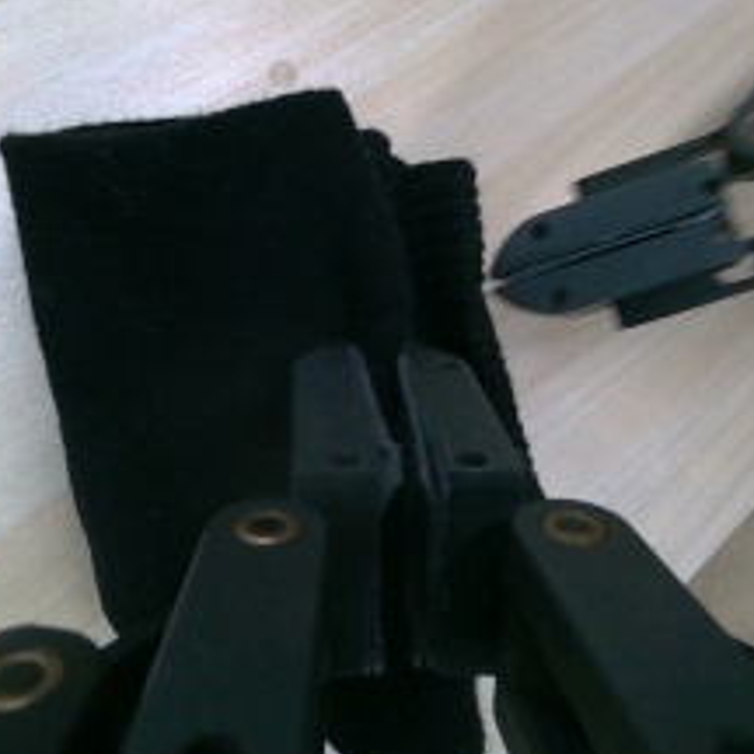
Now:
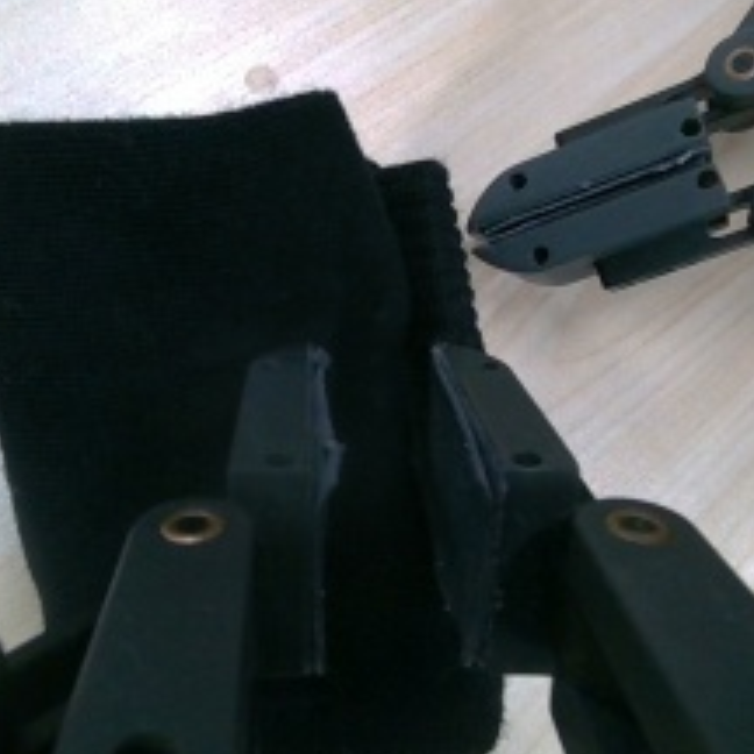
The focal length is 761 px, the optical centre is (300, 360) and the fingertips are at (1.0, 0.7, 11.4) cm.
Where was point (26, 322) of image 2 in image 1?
[81, 319]
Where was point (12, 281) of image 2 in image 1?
[69, 280]
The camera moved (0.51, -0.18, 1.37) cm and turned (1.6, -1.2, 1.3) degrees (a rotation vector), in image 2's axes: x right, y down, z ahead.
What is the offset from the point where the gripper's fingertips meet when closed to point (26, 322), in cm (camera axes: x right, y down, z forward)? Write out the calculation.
Match in image 1: (81, 319)
Lens distortion: small
Without the rotation = (81, 319) rotated by (-1.6, 1.2, -1.3) degrees = (98, 345)
Shift in x = 98 - 26 = 72 px
Pixels from centre = 98 - 300 = -202 px
Depth = (focal length * move right - pixels from centre * move ahead) / shift = (761 * 0.51 - (-202) * 1.37) / 72 = (388.11 - (-276.74)) / 72 = 664.85 / 72 = 9.2 cm
Right of the camera = (x - centre x) * depth / focal length = (26 - 300) * 9.2 / 761 = -3.3 cm
Down from the camera = (y - centre y) * depth / focal length = (322 - 360) * 9.2 / 761 = -0.5 cm
Offset = (right, down, depth) - fingertips = (-3.3, -0.5, 9.2) - (1.0, 0.7, 11.4) = (-4.3, -1.2, -2.2) cm
Between the fingers? maybe
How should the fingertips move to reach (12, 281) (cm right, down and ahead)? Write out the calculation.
Match in image 1: (69, 280)
Lens distortion: small
Without the rotation = (69, 280) rotated by (-1.6, 1.2, -1.3) degrees = (85, 307)
Shift in x = 85 - 12 = 73 px
Pixels from centre = 85 - 300 = -215 px
Depth = (focal length * move right - pixels from centre * move ahead) / shift = (761 * 0.51 - (-215) * 1.37) / 73 = (388.11 - (-294.55)) / 73 = 682.66 / 73 = 9.4 cm
Right of the camera = (x - centre x) * depth / focal length = (12 - 300) * 9.4 / 761 = -3.6 cm
Down from the camera = (y - centre y) * depth / focal length = (281 - 360) * 9.4 / 761 = -1.0 cm
Offset = (right, down, depth) - fingertips = (-3.6, -1.0, 9.4) - (1.0, 0.7, 11.4) = (-4.6, -1.7, -2.0) cm
Between the fingers? no
